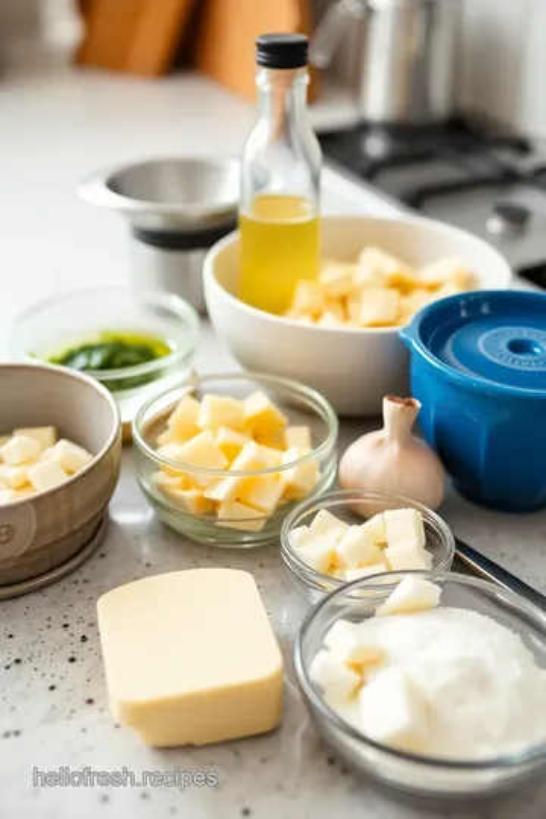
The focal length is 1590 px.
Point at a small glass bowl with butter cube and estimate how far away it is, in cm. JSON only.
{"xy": [234, 455], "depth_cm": 86.9}
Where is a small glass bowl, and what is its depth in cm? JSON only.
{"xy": [238, 389], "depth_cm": 94.9}
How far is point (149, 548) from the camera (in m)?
0.862
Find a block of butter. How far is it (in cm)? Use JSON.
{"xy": [190, 657], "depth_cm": 74.9}
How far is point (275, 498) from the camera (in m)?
0.844
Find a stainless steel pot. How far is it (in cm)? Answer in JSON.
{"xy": [170, 217], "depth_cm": 103.9}
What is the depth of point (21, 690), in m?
0.769
